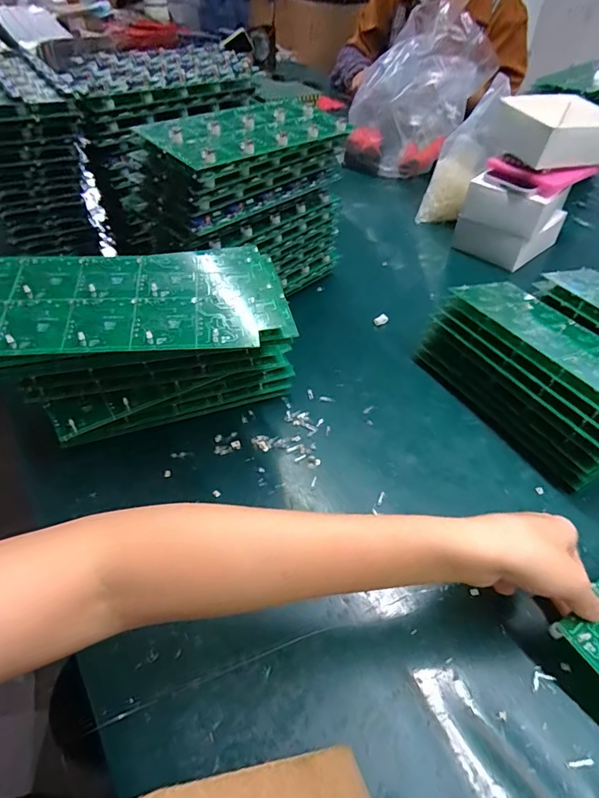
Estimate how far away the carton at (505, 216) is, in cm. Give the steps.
Edge pixels: (463, 203), (558, 237)
Real span ≈ 15.3 cm
Span in the image = √((558 − 463)² + (237 − 203)²) = 101 px
Focal length ≈ 460 px
Distance = focal length × real span / span in the image = 460 × 15.3 / 101 = 69.7 cm
